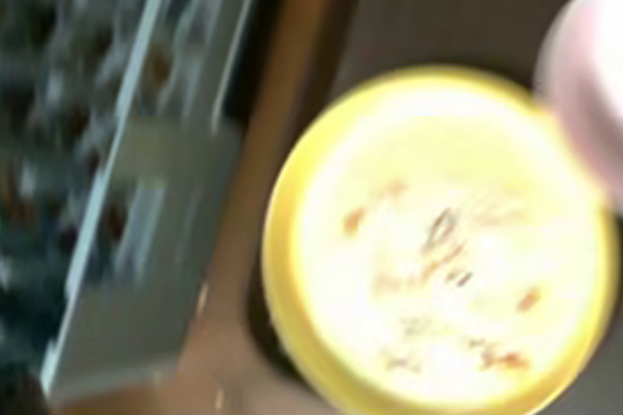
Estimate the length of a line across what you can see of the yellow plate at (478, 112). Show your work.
Real span ~ 18.7 cm
Edge pixels: (329, 109), (539, 407)
Span in the image = sqrt((539 - 329)**2 + (407 - 109)**2) = 365 px
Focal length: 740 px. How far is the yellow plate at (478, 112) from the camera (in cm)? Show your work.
Distance from the camera = focal length * real span / span in the image = 740 * 18.7 / 365 = 37.9 cm
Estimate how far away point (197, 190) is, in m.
0.430
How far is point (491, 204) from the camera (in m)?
0.380
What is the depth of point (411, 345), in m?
0.394
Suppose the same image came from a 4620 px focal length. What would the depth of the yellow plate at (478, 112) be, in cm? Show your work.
Distance from the camera = focal length * real span / span in the image = 4620 * 18.7 / 365 = 236.7 cm
